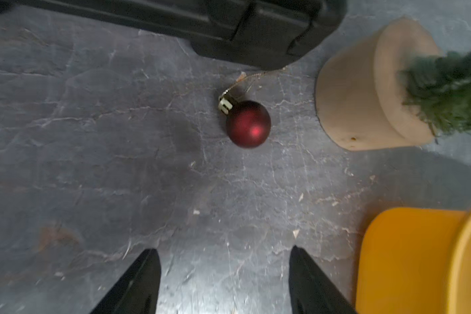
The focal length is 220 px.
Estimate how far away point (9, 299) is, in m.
0.104
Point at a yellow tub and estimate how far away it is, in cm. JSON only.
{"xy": [448, 288], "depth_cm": 12.1}
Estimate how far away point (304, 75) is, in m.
0.177
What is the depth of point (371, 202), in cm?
19.1
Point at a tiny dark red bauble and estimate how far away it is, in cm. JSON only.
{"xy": [248, 117], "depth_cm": 13.3}
